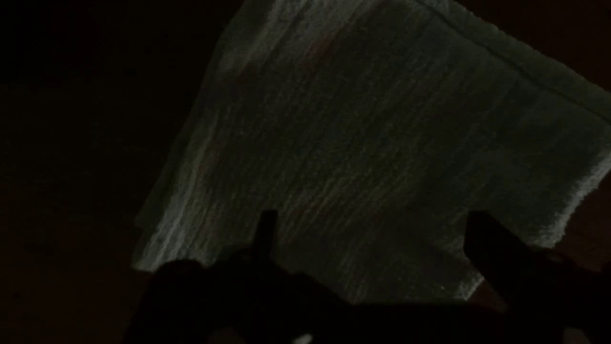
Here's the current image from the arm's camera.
**Give the range difference of pixel (45, 256) relative to the ribbed towel at (358, 119). [centimetres] Digits only.**
4.2

**what depth is pixel (349, 189) at
[centimetres] Digits only.**
18.3

**I want to know how far pixel (45, 256) is from the ribbed towel at (358, 119). [centimetres] Digits only.**
20.7

**What's the distance from my viewpoint to pixel (414, 159), in centimetres? Digits only.**
17.8

